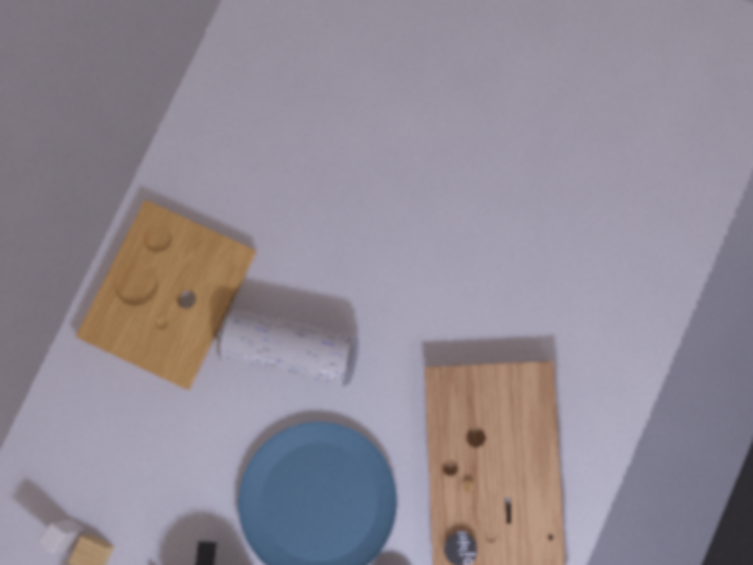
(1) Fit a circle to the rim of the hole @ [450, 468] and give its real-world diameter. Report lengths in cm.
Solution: Approx. 1.6 cm
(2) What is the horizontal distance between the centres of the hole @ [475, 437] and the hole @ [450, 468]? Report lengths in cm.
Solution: Approx. 3.9 cm
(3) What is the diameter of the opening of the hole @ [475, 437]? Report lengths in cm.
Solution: Approx. 2.0 cm
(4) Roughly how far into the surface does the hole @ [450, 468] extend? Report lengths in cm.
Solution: Approx. 1.3 cm
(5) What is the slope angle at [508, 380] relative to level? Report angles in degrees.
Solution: Approx. 0°
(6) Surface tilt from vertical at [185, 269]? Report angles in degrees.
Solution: Approx. 90°
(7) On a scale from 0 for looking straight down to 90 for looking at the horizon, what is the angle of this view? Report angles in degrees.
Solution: Approx. 9°
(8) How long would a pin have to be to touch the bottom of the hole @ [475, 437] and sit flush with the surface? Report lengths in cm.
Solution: Approx. 2.1 cm
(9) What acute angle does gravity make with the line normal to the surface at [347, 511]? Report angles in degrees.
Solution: Approx. 0°
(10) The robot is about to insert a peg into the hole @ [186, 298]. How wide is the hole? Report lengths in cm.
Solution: Approx. 2.1 cm
